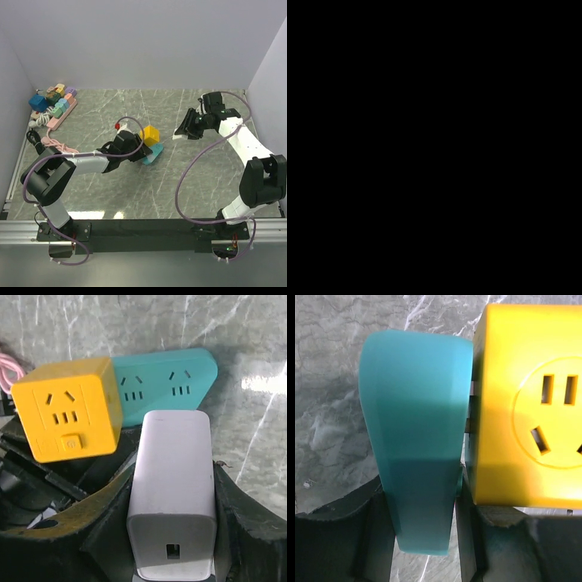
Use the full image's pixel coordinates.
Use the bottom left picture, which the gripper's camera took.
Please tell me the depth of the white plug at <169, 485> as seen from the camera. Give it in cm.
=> 10.6 centimetres
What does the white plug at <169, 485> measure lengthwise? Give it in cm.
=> 7.4 centimetres
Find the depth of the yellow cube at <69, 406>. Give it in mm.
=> 196 millimetres
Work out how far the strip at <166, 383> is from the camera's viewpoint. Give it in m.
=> 0.264 metres
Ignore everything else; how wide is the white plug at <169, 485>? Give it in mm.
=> 30 millimetres
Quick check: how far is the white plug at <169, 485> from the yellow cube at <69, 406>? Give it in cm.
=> 12.1 centimetres
